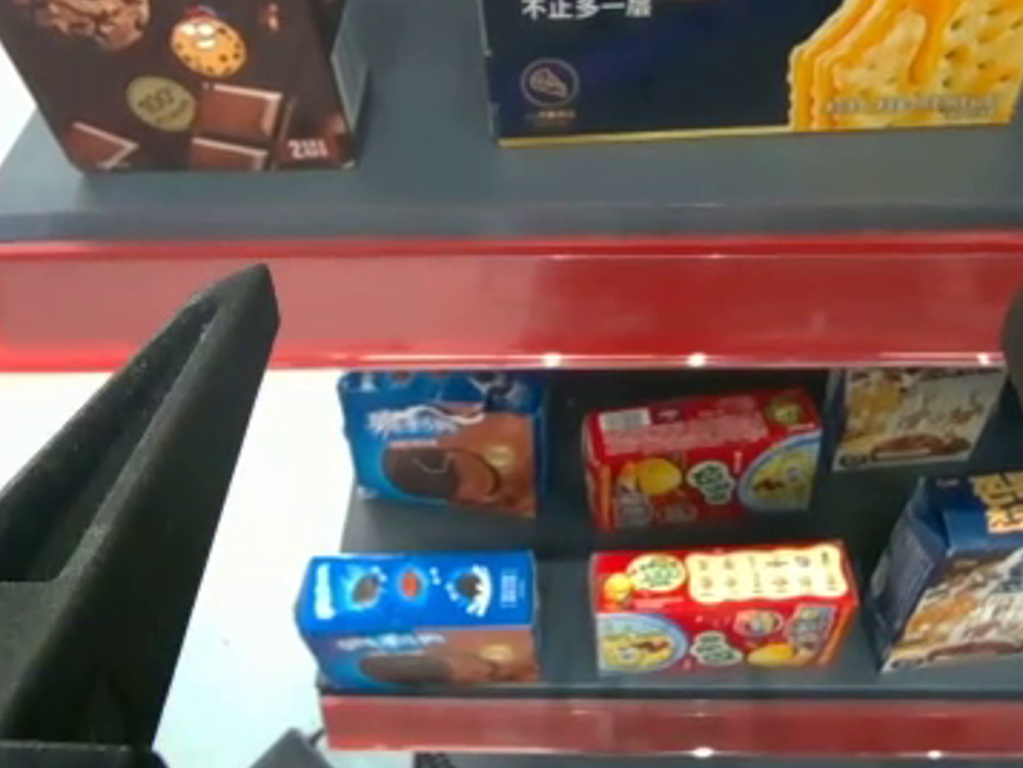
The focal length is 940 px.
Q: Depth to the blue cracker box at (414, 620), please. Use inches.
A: 20.0 in.
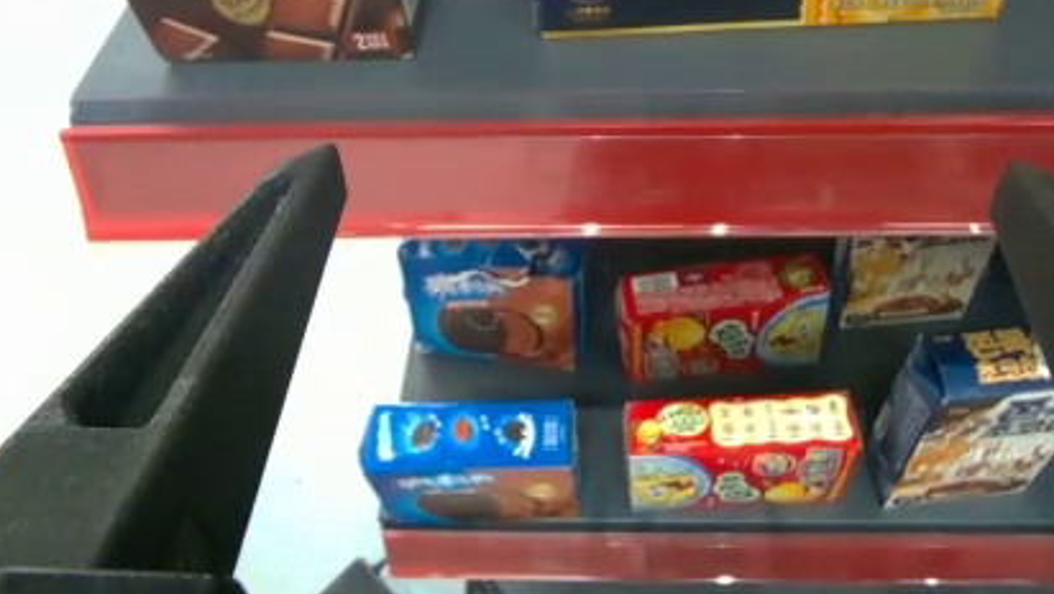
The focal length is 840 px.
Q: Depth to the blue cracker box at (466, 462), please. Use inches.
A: 19.9 in.
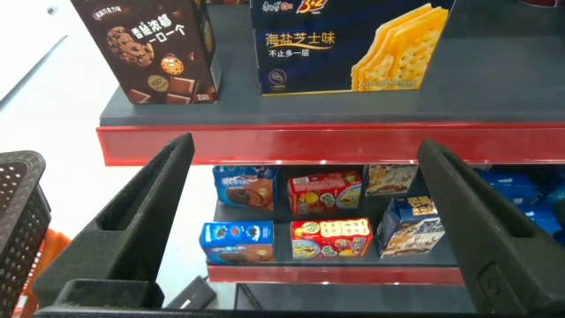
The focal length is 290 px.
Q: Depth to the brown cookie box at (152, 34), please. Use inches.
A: 8.9 in.
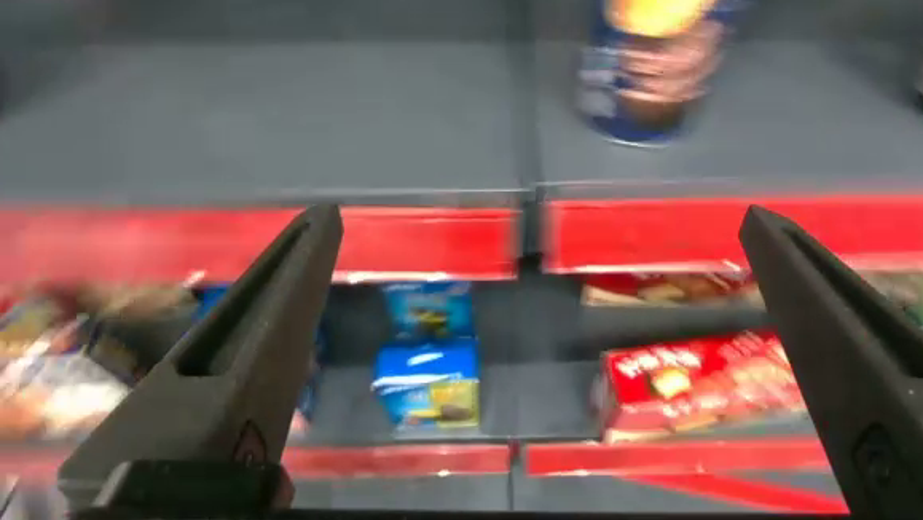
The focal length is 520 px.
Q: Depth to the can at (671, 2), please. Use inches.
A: 8.4 in.
